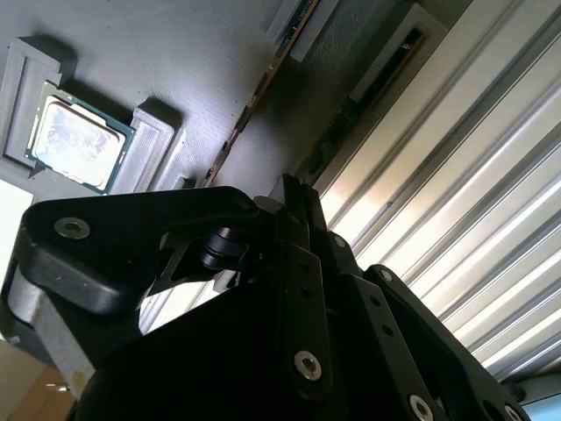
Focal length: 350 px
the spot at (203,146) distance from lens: 15.4 cm.
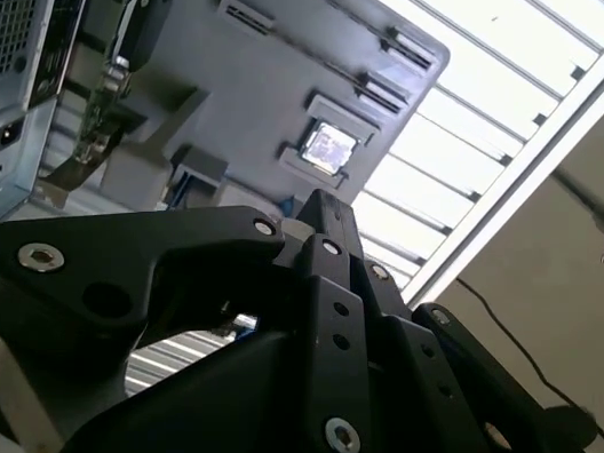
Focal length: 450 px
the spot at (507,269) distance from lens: 140.2 cm.
